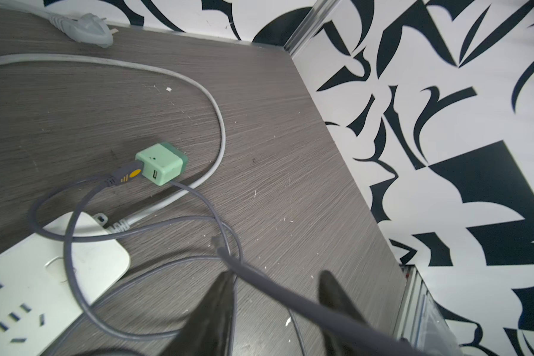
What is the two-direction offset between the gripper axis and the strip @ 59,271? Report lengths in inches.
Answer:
left: 7.0 / down: 2.2
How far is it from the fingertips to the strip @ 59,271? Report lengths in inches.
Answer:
7.6
